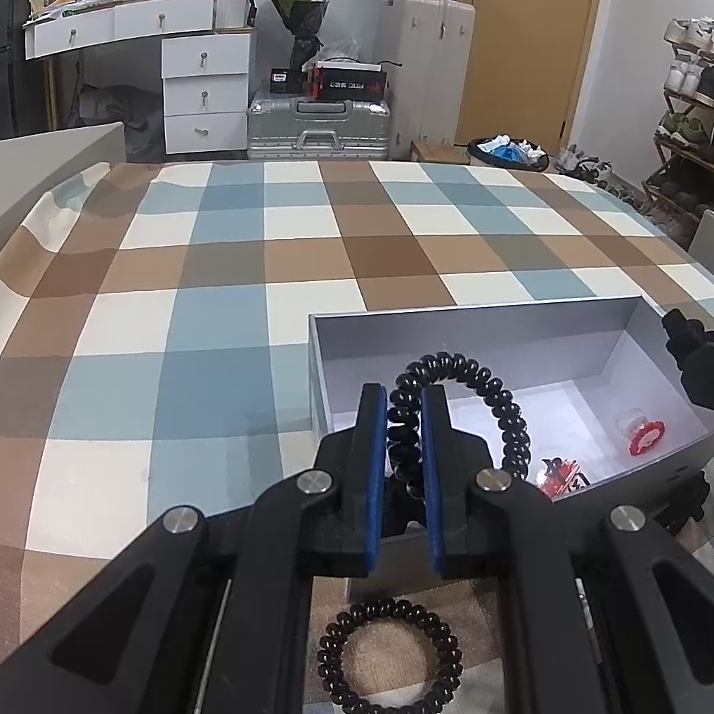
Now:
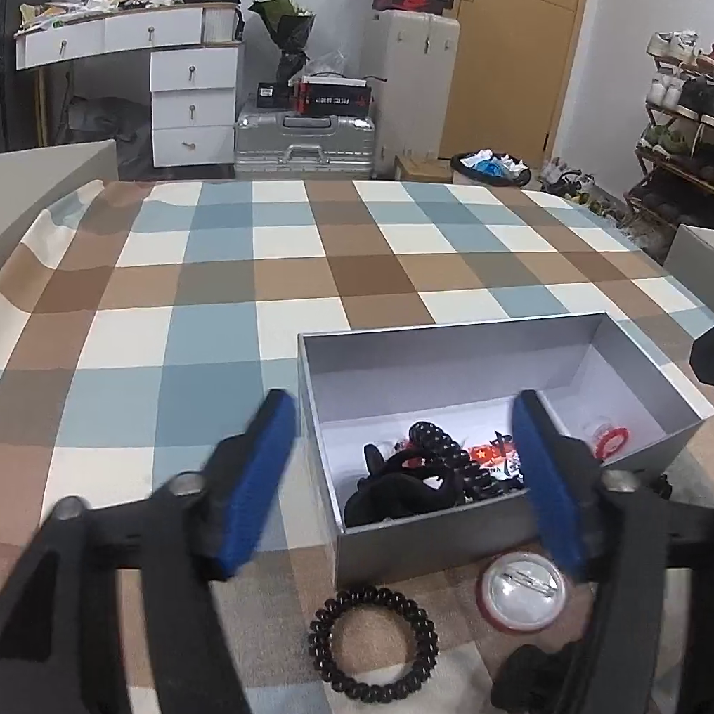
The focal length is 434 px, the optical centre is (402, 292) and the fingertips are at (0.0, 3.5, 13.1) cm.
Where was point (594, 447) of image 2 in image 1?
[629, 442]
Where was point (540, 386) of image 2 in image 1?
[569, 375]
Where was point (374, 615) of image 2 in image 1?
[392, 629]
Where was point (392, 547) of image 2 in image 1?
[413, 555]
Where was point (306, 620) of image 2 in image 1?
[315, 635]
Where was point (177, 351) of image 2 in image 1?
[181, 335]
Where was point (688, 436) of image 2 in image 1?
out of view
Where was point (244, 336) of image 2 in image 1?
[252, 319]
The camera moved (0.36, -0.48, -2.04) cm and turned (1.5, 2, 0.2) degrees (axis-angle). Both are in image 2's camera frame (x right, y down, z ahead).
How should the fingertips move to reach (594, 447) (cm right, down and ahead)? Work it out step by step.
Match in image 1: (629, 442)
Lens distortion: too large to triangulate
Estimated depth ~ 22.2 cm
Right of the camera ~ 11.1 cm
Down from the camera ~ 9.0 cm
Offset = (right, down, depth) - fingertips = (11.1, 9.0, 22.2) - (0.0, 3.5, 13.1) = (11.1, 5.5, 9.1) cm
Between the fingers? no
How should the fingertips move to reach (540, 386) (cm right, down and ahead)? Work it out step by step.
Match in image 1: (569, 375)
Lens distortion: too large to triangulate
Estimated depth ~ 26.0 cm
Right of the camera ~ 8.7 cm
Down from the camera ~ 6.0 cm
Offset = (right, down, depth) - fingertips = (8.7, 6.0, 26.0) - (0.0, 3.5, 13.1) = (8.7, 2.5, 12.9) cm
Between the fingers? no
